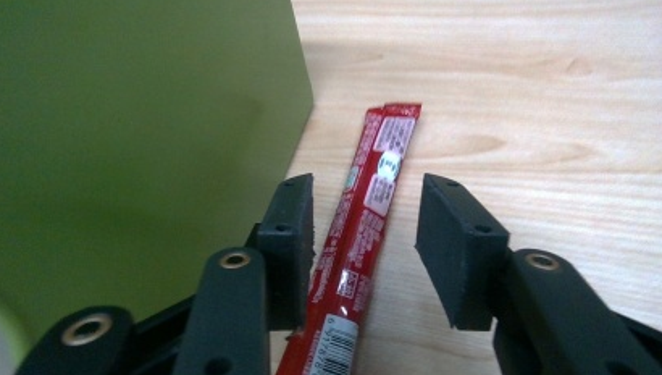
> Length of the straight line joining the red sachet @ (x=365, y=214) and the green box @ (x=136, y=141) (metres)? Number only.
0.085
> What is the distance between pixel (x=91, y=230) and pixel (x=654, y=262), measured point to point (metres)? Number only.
0.172
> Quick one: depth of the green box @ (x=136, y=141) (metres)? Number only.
0.080
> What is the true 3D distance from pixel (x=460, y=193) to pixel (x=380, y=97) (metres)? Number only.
0.115
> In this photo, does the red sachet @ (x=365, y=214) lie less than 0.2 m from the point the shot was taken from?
yes
